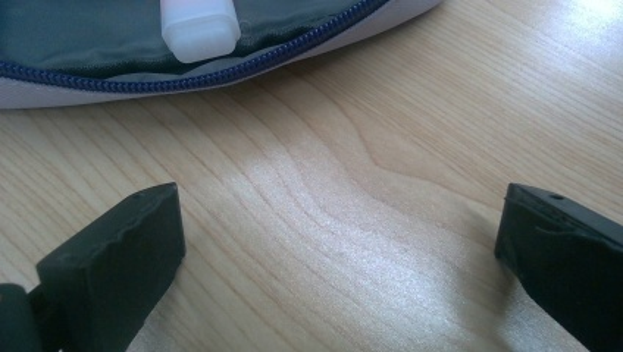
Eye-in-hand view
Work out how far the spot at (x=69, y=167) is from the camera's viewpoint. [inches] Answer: The camera is 4.3 in from the spot at (x=69, y=167).
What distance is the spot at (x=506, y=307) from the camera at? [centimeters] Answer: 8.9 cm.
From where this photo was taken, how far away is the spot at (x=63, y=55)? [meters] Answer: 0.119 m, roughly.
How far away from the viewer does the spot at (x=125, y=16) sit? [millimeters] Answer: Looks like 129 mm.
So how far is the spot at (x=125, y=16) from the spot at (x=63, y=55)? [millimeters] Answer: It's about 28 mm.
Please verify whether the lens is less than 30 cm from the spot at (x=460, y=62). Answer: yes
